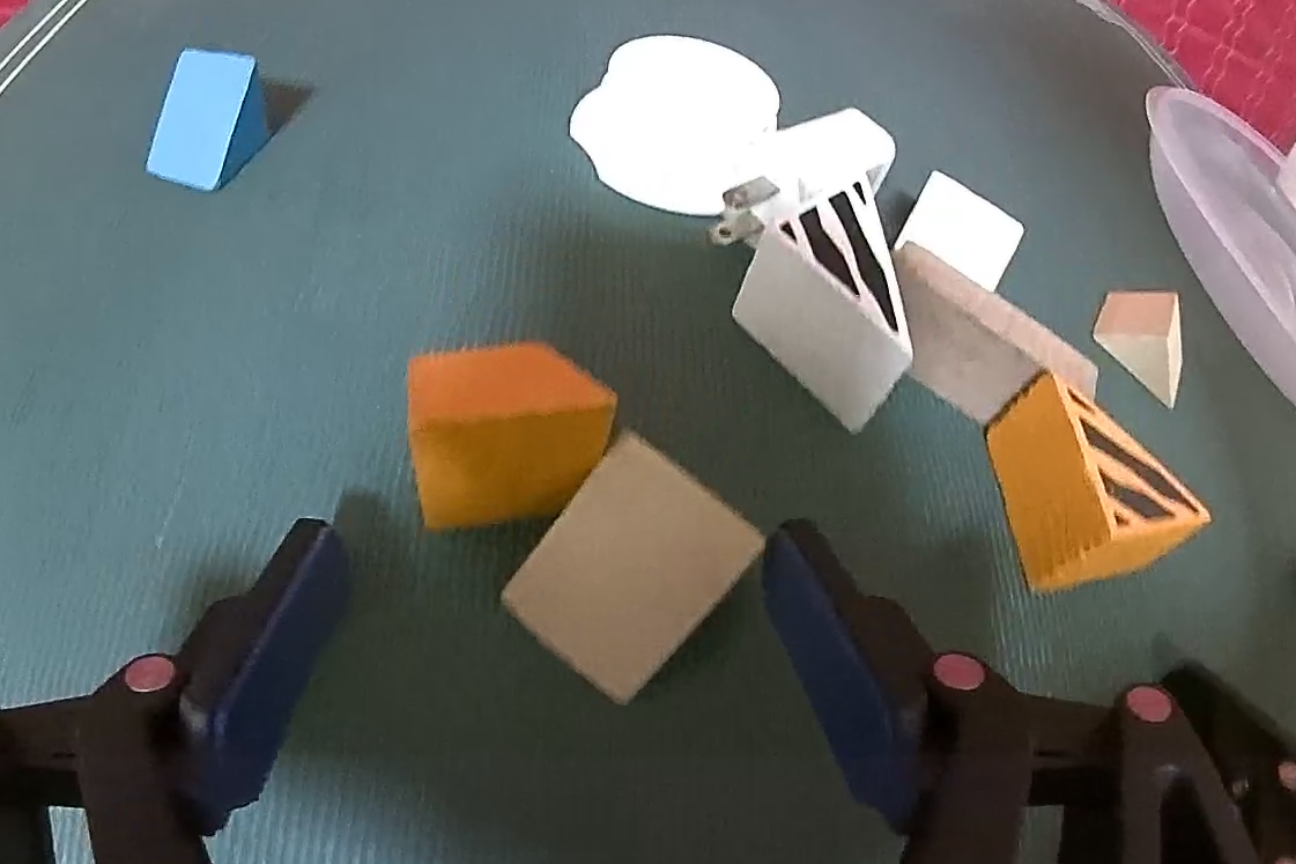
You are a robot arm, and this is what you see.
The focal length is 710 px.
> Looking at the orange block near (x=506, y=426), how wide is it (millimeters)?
Somewhere near 32 millimeters.
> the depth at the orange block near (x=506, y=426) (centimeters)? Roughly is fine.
That's 11 centimeters.
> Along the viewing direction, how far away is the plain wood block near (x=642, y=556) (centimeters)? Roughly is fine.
It's roughly 11 centimeters from the lens.
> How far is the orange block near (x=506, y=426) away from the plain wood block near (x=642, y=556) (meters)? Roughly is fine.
Best guess: 0.03 meters.
